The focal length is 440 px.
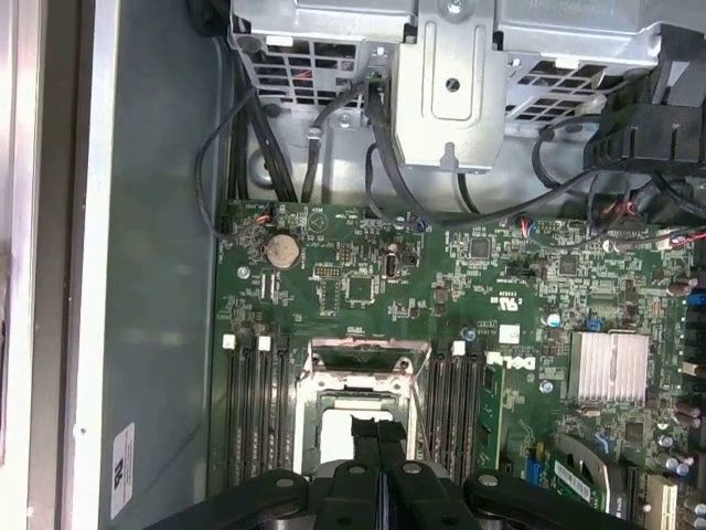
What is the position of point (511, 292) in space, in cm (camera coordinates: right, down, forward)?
(10.3, 1.3, 28.1)

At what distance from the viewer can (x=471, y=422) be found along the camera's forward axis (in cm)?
27.8

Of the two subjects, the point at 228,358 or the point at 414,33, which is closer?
the point at 414,33

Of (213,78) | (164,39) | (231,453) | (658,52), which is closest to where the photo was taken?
(164,39)

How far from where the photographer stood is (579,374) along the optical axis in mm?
273

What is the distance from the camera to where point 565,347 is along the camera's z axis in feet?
0.930

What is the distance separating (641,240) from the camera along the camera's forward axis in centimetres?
28.0

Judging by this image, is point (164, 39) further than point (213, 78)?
No

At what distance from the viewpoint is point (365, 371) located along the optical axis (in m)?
0.275

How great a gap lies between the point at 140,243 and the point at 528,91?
0.691 feet

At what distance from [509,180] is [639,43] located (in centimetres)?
10.8

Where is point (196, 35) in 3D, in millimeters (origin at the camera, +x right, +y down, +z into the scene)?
(-77, -118, 217)

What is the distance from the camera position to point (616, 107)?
22.2cm

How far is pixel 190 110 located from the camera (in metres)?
0.215

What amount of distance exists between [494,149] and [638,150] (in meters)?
0.072

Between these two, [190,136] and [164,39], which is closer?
[164,39]

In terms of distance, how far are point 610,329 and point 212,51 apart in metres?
0.299

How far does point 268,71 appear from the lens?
231 millimetres

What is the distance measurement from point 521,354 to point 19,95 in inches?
14.52

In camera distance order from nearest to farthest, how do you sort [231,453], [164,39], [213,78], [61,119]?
1. [61,119]
2. [164,39]
3. [213,78]
4. [231,453]

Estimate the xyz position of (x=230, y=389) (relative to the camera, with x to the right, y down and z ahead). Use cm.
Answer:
(-7.5, 7.3, 27.0)

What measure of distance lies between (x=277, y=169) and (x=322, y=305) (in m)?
0.092

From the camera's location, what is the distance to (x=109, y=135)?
0.398 ft
